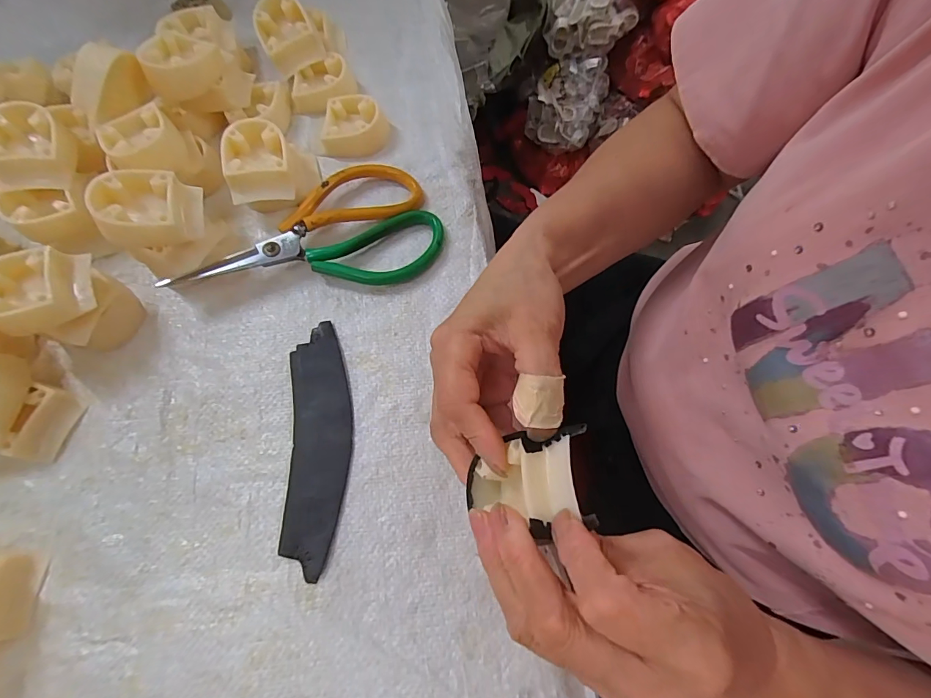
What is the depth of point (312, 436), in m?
0.273
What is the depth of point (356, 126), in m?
0.343
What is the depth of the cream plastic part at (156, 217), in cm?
30.0
